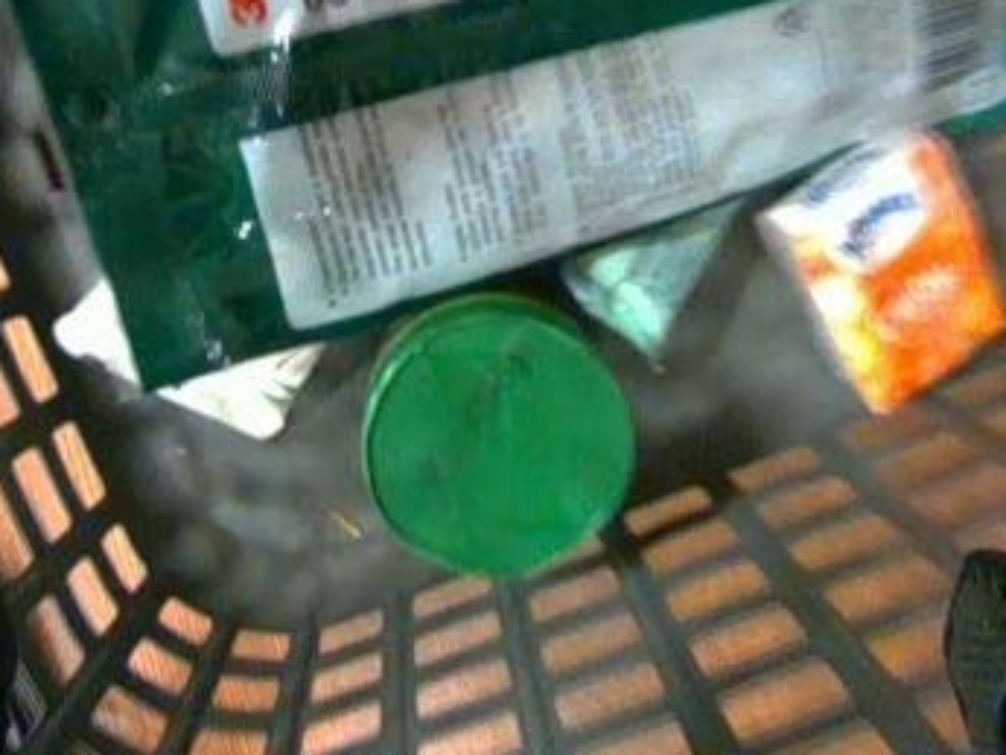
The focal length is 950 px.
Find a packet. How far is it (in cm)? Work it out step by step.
Location: (876, 231)
Endpoints: (838, 160), (959, 367)
Span in pixels = sqrt((959 - 838)^2 + (367 - 160)^2) = 240 px
True span ≈ 7.8 cm
Distance = focal length * true span / span in pixels = 950 * 7.8 / 240 = 30.9 cm
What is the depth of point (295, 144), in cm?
23.1
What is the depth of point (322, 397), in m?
0.309
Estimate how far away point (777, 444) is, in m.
0.314
